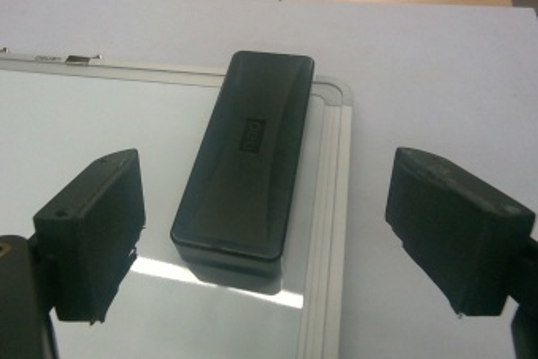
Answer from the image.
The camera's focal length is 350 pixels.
Q1. Find the true width of the black board eraser @ (230, 223).
A) 1.3 inches
B) 0.6 inches
C) 0.9 inches
D) 1.9 inches
A1. D

Q2. Quick one: depth of the black board eraser @ (230, 223)?
A) 12.8 inches
B) 59.1 inches
C) 5.9 inches
D) 27.5 inches
A2. C

